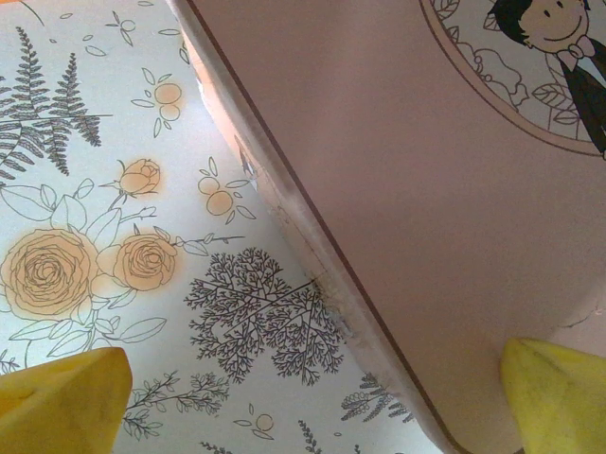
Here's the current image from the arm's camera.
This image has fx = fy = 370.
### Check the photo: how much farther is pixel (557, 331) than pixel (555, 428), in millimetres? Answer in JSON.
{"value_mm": 26}

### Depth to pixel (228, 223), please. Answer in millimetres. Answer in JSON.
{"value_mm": 176}

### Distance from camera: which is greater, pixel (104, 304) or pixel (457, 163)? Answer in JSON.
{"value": "pixel (104, 304)"}

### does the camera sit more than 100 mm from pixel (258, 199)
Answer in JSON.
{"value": true}

